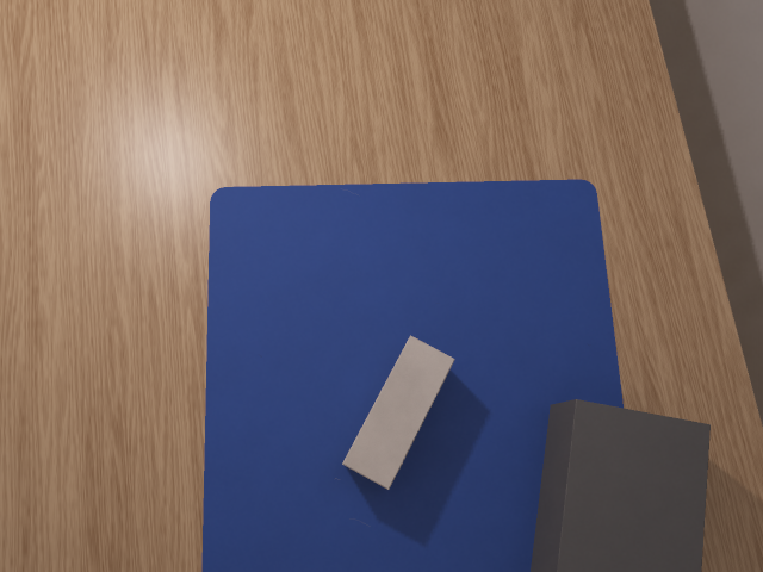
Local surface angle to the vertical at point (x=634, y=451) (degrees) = 90
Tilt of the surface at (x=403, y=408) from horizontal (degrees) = 0
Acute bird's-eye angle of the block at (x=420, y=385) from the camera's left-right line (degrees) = 62
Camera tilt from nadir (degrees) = 14
